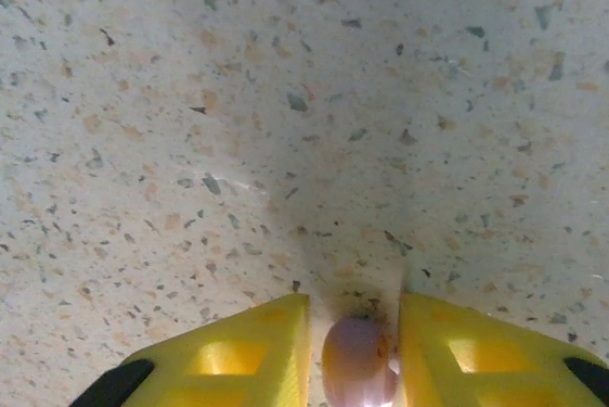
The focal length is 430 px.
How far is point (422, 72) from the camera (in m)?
0.073
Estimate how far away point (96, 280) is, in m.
0.105
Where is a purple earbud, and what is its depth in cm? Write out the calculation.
Position in the image: (359, 365)
Edge pixels: (322, 364), (389, 364)
Size in the image = 389 − 322 = 67 px
True size ≈ 1.4 cm
Depth = focal length × true size / size in the image = 430 × 1.4 / 67 = 9.0 cm
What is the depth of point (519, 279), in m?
0.085
